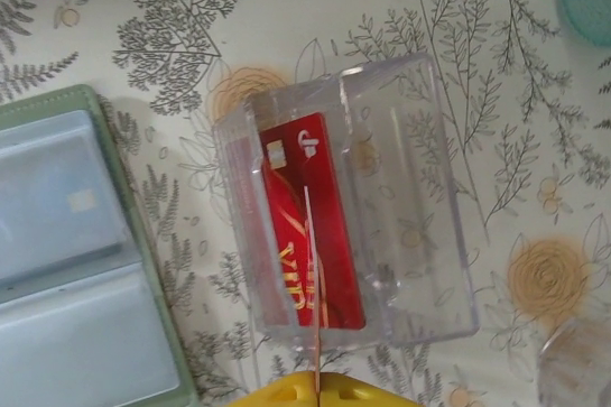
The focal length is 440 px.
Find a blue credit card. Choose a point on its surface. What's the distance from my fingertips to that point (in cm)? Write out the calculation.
Where the fingertips would meet: at (318, 394), depth ≈ 9.3 cm
Blue credit card: at (36, 210), depth ≈ 18.9 cm
Ahead = object depth - fingertip depth = 18.9 - 9.3 = 9.6 cm
Right of the fingertips ≈ -12.2 cm
Down from the fingertips ≈ -4.3 cm
Straight-line distance = √(ahead² + right² + down²) = √(9.6² + (-12.2)² + (-4.3)²) = 16.1 cm
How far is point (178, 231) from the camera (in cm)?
20.7
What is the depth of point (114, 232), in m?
0.194
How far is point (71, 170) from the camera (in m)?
0.189
